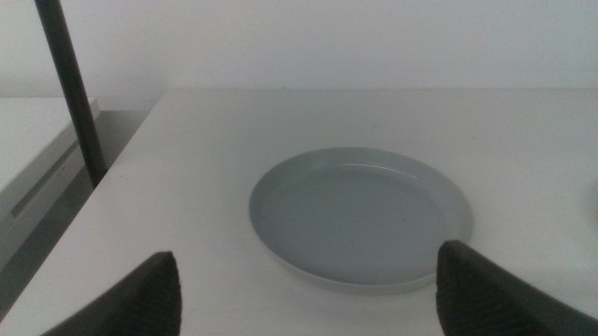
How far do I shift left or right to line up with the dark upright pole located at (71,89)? 211 mm left
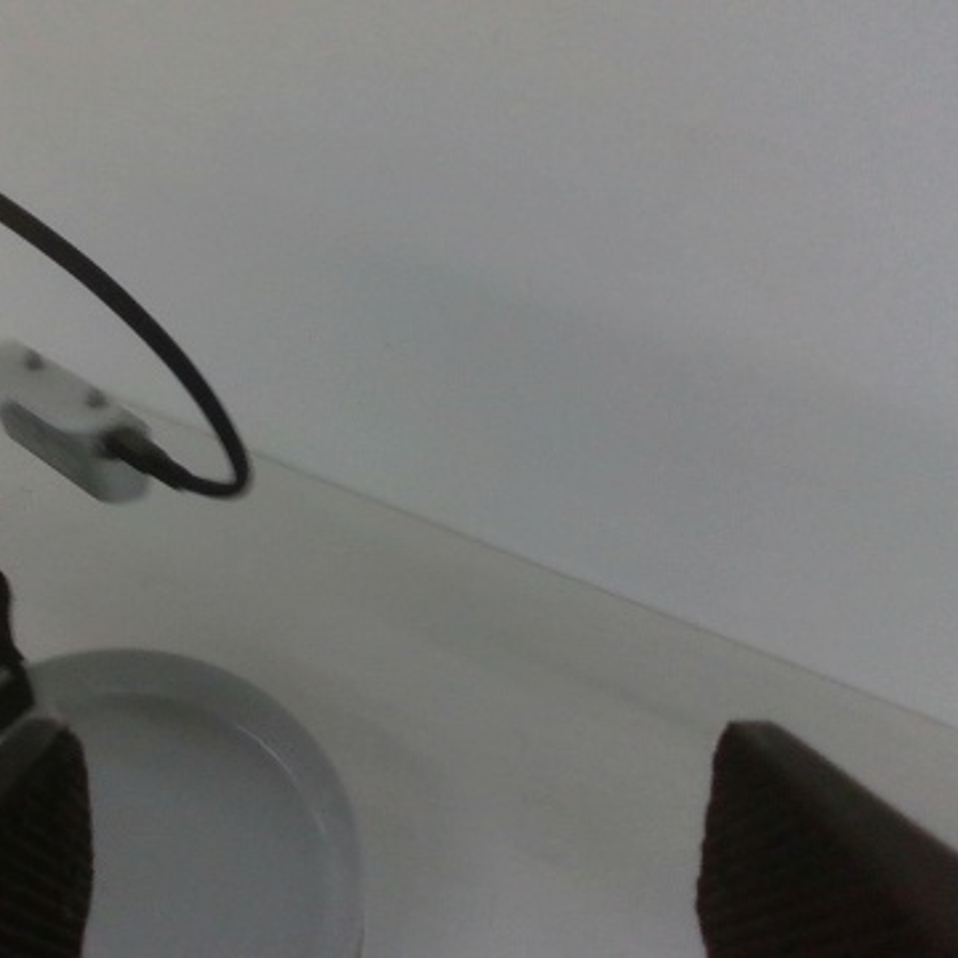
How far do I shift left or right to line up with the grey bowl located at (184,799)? 78 mm left
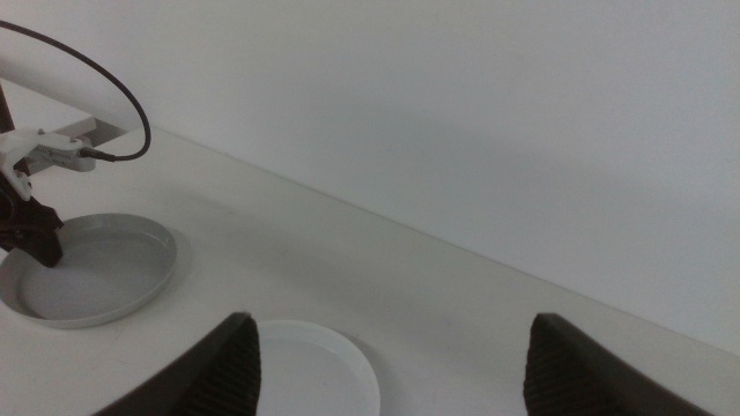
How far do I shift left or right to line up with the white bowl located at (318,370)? 59 mm left
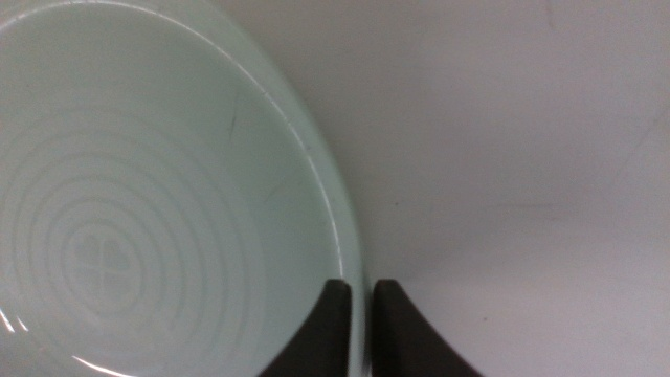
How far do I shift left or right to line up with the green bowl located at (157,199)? 63 mm left
